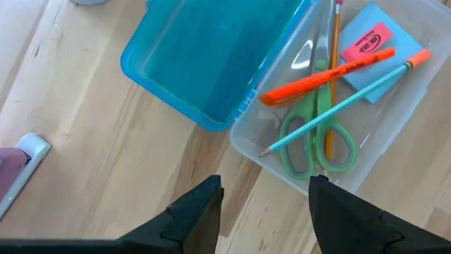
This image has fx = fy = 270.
From the wrist camera view, how far is the orange-red pen at (326, 78) from the fingertips in metres? Return JSON.
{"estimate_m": 0.18}

how far is the hand from the pink eraser at (365, 43) at the finger tips
(Unit: metres) Return JSON.
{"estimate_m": 0.22}

Where along the depth axis is the green pen at (351, 100), counting from the camera in metres? Return JSON.
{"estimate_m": 0.25}

Distance between end-effector fingertips and the orange pencil at (335, 43) in metres? Return JSON.
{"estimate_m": 0.22}

